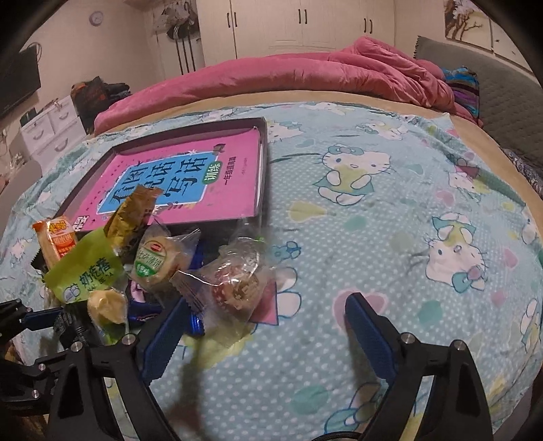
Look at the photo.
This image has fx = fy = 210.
| the point at <355, 130> vs the point at <284, 371> nearer | the point at <284, 371> |
| the point at <273, 148> vs the point at <127, 140> nearer | the point at <273, 148> |
| the point at <321, 227> vs the point at <401, 157> nearer | the point at <321, 227> |
| the point at <340, 252> depth estimate | 15.6 cm |
